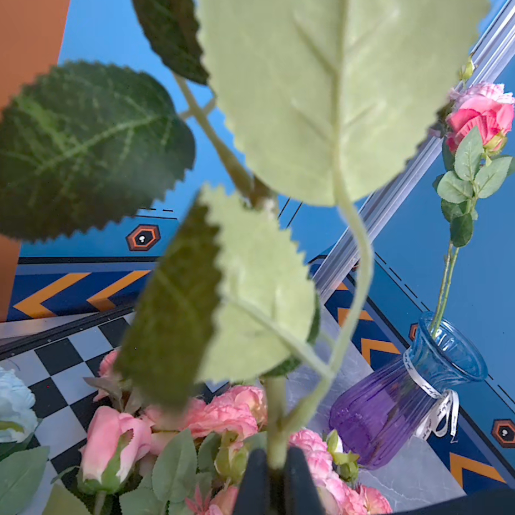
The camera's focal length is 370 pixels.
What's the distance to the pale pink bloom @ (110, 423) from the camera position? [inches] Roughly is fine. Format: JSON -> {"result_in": 12}
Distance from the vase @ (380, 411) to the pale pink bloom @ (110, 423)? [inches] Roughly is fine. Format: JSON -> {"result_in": 14}
